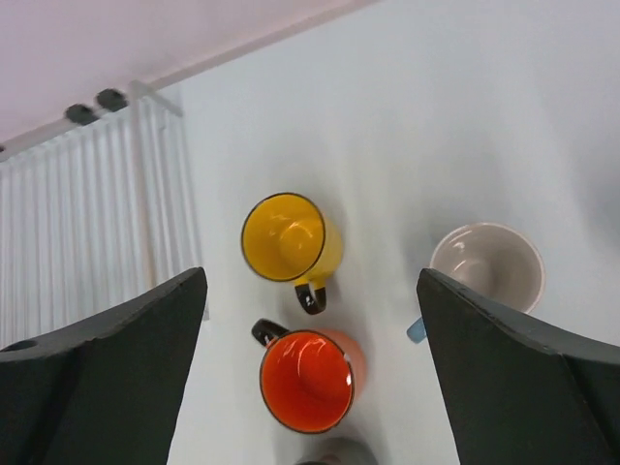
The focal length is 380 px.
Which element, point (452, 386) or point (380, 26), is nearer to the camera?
point (452, 386)

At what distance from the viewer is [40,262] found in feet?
1.901

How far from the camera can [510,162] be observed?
1.279 feet

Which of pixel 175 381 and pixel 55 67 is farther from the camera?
pixel 55 67

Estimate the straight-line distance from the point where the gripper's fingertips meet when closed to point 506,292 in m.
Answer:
0.272

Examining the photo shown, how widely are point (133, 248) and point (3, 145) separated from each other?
340 millimetres

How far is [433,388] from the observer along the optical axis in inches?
14.57

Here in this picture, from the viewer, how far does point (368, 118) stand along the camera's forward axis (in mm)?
452

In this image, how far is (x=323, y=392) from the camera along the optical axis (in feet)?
1.291

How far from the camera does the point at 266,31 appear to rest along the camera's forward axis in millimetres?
510

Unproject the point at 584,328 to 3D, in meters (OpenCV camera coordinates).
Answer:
(0.245, 0.085, 0.339)

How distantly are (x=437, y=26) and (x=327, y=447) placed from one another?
1.612ft

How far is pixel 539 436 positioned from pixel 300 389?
0.344 meters

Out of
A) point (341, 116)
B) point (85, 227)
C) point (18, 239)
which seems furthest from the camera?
point (18, 239)

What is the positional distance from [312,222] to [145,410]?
33.7 centimetres

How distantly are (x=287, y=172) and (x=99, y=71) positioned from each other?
311 millimetres

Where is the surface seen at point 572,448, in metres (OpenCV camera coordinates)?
(0.045, 0.037, 0.066)

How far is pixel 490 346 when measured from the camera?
0.299ft

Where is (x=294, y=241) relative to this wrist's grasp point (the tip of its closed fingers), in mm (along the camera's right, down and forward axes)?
(-22, -9, 291)

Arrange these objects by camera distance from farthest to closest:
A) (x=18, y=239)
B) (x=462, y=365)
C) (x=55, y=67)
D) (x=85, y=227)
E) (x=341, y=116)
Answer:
(x=18, y=239) → (x=85, y=227) → (x=55, y=67) → (x=341, y=116) → (x=462, y=365)

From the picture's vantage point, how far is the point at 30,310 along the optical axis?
1.854ft

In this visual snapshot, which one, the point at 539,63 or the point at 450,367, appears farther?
the point at 539,63

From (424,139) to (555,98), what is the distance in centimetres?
13.6

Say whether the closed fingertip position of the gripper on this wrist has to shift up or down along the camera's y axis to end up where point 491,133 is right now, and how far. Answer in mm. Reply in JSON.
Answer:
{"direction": "up", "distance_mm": 126}

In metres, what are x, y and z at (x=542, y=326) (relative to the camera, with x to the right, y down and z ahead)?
(0.055, 0.022, 0.089)

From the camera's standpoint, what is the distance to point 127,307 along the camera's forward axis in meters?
0.103

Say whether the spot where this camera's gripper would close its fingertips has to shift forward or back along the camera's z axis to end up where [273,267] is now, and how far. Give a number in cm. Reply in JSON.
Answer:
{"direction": "forward", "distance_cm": 25.2}
